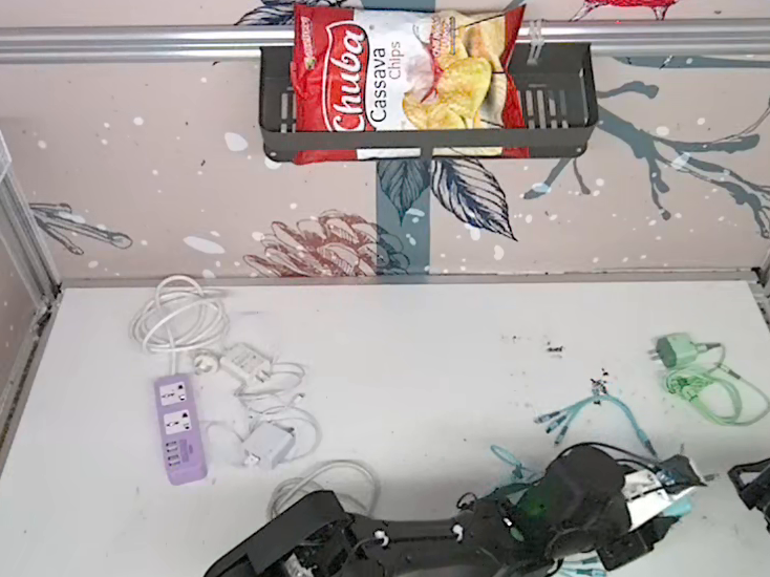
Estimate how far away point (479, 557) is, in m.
0.648
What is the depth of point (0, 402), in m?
1.153
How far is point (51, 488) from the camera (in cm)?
99.9
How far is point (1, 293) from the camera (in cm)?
116.8
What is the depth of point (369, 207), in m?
1.196
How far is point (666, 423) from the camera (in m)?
1.068
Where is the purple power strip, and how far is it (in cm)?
(182, 428), 103.0 cm
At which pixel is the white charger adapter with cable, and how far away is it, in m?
(274, 426), 1.048 m
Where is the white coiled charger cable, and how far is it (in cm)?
(191, 319), 119.1 cm
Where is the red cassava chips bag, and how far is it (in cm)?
(356, 69), 91.1 cm
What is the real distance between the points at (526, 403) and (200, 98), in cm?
62.5
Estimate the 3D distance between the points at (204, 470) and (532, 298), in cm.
60.7
